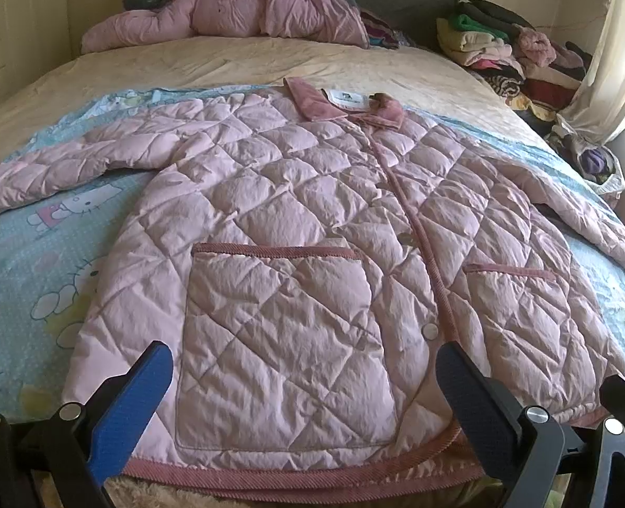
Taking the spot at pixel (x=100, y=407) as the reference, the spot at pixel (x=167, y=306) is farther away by 16 cm.
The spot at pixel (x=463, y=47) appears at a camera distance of 136 cm.
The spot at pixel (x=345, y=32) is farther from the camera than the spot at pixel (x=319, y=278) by 91 cm.
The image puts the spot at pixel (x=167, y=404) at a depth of 18 cm.
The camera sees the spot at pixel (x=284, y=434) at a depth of 18 cm.
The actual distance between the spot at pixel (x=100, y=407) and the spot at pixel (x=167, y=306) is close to 17 cm.
